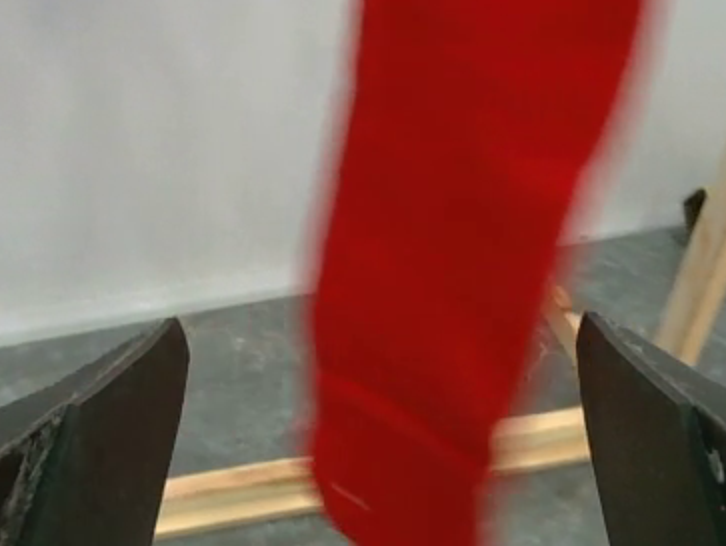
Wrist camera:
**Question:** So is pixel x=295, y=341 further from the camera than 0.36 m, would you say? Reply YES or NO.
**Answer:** YES

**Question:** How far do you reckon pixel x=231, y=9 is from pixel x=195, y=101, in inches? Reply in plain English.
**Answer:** A straight line from pixel x=231, y=9 to pixel x=195, y=101 would be 2.6 in long.

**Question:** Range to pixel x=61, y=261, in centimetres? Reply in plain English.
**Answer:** The estimated depth of pixel x=61, y=261 from the camera is 55.2 cm.

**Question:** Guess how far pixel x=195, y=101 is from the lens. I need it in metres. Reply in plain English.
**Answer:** The camera sees pixel x=195, y=101 at a depth of 0.512 m.

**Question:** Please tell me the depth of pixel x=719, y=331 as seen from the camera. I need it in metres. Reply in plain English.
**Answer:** From where the picture was taken, pixel x=719, y=331 is about 0.585 m away.

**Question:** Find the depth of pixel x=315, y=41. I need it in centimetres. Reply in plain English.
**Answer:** Relative to the camera, pixel x=315, y=41 sits at a depth of 51.2 cm.

